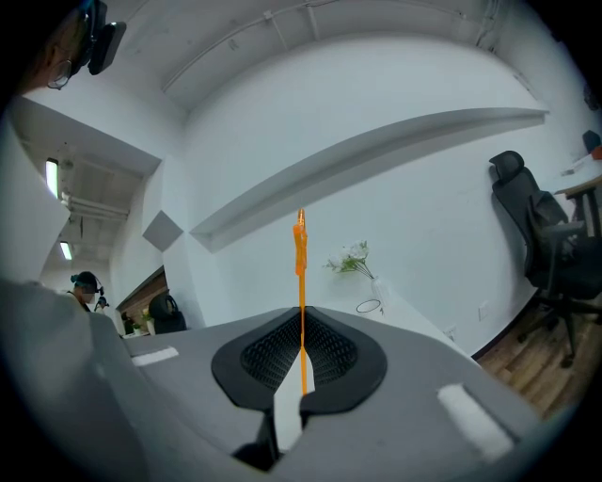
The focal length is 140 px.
From the camera's viewpoint, the closer of the cup at 369,305 and the spot at 194,145 is the cup at 369,305.
As for the spot at 272,166 and the spot at 200,242, the farther away is the spot at 200,242.
From where the picture was taken, the spot at 359,112 is about 54.2 cm away.
In the real scene, the spot at 194,145 and the cup at 369,305 are separated by 160.9 cm, point to point.
From where the picture was taken, the spot at 250,141 is about 71.1 cm away.
Between the spot at 380,268 and the spot at 308,172, the more distant from the lens is the spot at 308,172.
The 3D distance between the spot at 308,172 and the spot at 359,112 comes to 41.3 cm.
A straight line from the spot at 200,242 to the spot at 380,268 would be 110.0 cm long.
